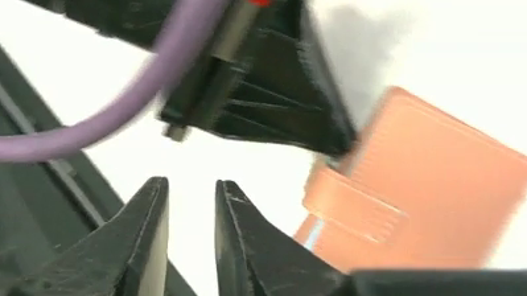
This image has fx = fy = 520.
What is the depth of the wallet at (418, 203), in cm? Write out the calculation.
Physical size ≈ 7.7 cm
Opposite edges: (341, 162), (495, 245)
Size in pixels = √((495 - 341)² + (245 - 162)²) = 175 px
Depth = focal length · physical size / size in pixels = 520 · 7.7 / 175 = 22.9 cm
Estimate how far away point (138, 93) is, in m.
0.135
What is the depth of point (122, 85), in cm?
36.1
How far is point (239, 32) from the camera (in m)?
0.196
